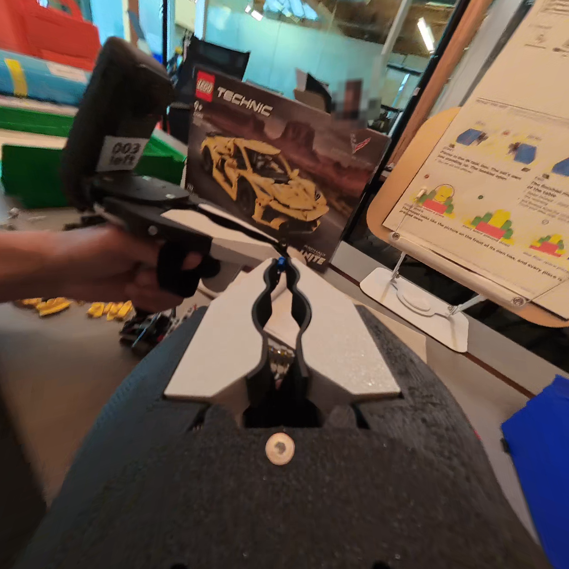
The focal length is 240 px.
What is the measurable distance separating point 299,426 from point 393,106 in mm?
5209

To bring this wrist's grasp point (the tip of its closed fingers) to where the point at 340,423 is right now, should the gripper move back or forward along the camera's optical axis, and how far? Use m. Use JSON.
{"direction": "back", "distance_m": 0.095}

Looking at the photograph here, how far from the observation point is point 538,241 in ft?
1.12

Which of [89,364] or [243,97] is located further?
[243,97]

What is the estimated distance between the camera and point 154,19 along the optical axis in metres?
3.92

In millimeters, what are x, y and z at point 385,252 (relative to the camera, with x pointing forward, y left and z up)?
(2547, -1074, 337)

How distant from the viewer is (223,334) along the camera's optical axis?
82 millimetres

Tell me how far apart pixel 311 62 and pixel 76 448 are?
5085 mm

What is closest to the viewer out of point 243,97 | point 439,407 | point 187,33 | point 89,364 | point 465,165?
point 439,407

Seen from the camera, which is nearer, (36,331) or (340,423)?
(340,423)

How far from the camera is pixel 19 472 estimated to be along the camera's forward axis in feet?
0.53

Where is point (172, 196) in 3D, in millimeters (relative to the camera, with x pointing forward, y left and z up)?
(194, 91, 71)

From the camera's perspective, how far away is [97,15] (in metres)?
4.05

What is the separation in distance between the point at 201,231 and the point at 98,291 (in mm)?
125

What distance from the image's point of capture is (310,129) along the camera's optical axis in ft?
1.33

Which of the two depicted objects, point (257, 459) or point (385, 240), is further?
point (385, 240)

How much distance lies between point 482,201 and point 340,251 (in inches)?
11.98

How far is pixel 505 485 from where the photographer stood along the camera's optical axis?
26.5cm

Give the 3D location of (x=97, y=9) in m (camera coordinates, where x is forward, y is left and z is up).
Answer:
(4.004, 3.139, 4.616)

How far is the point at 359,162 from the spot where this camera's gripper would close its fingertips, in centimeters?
33.4

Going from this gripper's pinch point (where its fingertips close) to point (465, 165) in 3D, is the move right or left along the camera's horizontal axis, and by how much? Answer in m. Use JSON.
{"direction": "right", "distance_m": 0.291}

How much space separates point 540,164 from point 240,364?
19.93 inches

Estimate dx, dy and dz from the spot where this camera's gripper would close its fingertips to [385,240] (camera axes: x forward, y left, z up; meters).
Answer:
(0.287, -0.187, 0.066)

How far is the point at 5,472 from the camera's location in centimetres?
15.8

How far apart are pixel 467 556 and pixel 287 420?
0.21 metres

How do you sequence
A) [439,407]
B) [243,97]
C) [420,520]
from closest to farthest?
[420,520] → [439,407] → [243,97]

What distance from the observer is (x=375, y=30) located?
10.992ft
